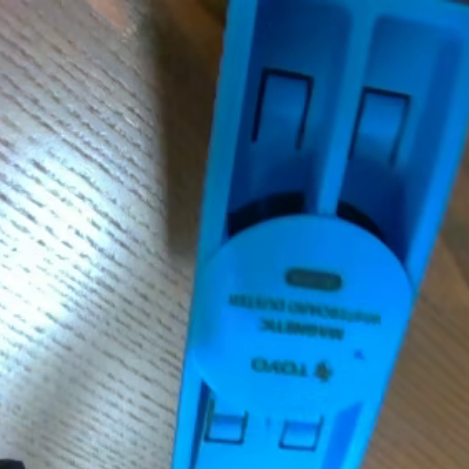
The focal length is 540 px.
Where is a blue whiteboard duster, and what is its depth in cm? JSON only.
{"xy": [350, 75], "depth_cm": 10.9}
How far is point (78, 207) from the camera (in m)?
0.14
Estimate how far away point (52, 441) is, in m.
0.17
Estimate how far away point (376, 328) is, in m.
0.13
